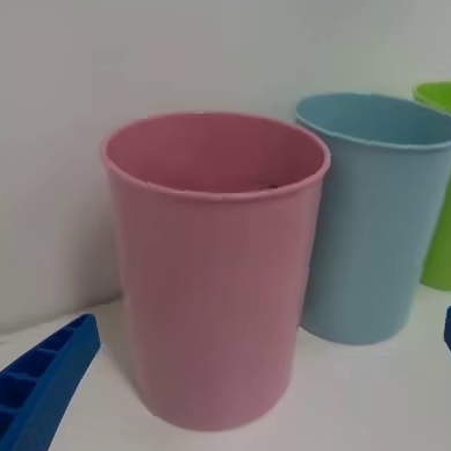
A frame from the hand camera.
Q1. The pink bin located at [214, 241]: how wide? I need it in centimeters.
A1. About 13.9cm.

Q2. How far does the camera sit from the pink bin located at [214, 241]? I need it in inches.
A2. The pink bin located at [214, 241] sits about 11.2in away.

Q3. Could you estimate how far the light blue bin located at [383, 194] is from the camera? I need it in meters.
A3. Estimated at 0.387m.

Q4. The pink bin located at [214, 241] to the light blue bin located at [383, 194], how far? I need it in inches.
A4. roughly 6.6in

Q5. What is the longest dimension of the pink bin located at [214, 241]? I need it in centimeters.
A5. It measures roughly 26.3cm.

